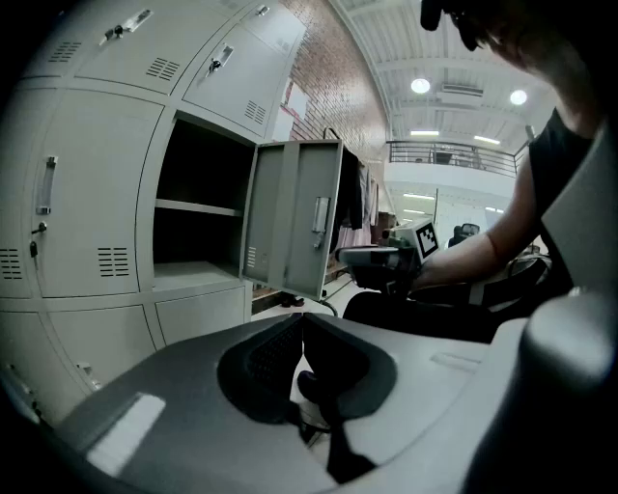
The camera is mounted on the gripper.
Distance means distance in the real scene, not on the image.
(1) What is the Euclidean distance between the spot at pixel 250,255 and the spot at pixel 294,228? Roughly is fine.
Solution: roughly 16 cm
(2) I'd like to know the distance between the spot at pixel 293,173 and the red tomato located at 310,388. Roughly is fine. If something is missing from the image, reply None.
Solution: None
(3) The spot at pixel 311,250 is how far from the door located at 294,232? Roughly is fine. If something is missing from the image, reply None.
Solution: roughly 7 cm
